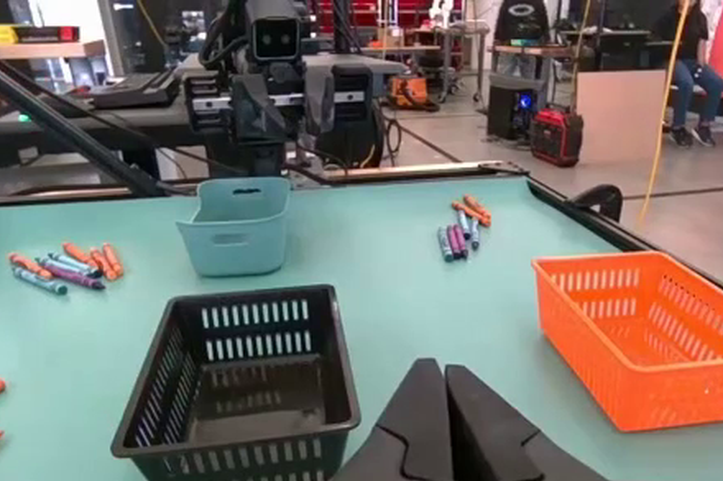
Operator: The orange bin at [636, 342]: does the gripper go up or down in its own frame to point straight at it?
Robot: Down.
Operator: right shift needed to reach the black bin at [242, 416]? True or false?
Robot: False.
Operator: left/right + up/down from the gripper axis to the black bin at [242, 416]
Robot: 10.4 cm left; 12.7 cm down.
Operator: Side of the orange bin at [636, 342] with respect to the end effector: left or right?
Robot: Right.
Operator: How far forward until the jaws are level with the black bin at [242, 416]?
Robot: 18.9 cm.
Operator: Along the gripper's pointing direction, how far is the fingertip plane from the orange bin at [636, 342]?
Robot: 28.2 cm.
